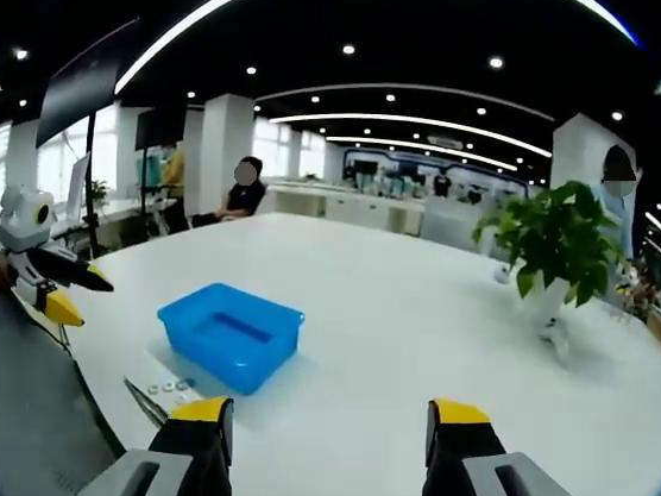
**Is the surface at (227, 251) at less than 20 inches from the camera? (yes/no)**
No.

**Quick one: depth of the surface at (507, 217)?**
I'd estimate 20.1 inches.

**Compute the depth of the surface at (526, 173) in camera coordinates.**
Maybe 159.6 inches.

**Find the depth of the surface at (404, 378).**
I'd estimate 11.0 inches.

**Depth reading at the surface at (386, 242)?**
Estimated at 38.5 inches.

